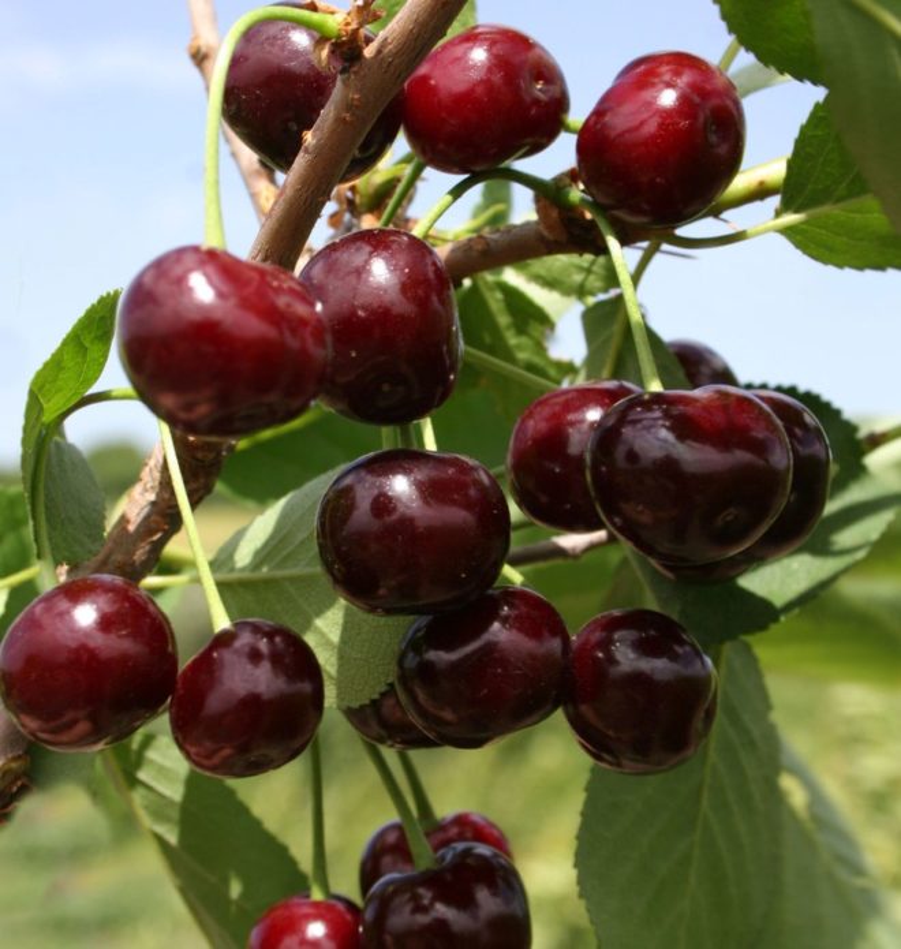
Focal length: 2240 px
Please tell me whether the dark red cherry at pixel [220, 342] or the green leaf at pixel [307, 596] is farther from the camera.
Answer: Farther: the green leaf
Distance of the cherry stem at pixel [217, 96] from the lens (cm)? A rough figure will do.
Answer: Looks like 29 cm.
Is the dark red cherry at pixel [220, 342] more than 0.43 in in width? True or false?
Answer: true
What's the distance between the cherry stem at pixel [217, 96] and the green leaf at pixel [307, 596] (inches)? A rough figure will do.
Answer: Close to 4 in.
